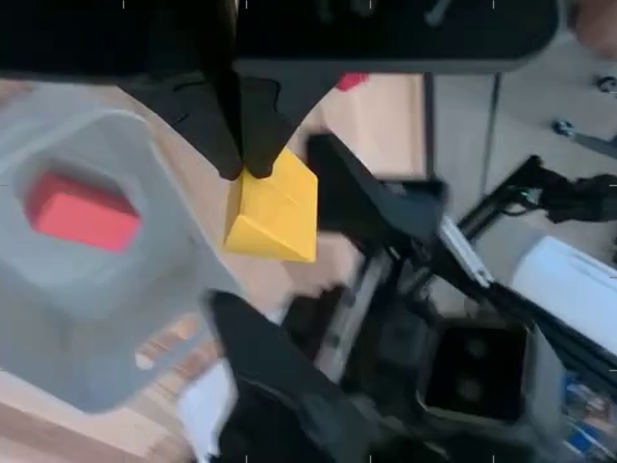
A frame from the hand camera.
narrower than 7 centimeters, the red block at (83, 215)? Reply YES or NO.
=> YES
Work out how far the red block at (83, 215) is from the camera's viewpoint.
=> I'd estimate 25.8 centimeters.
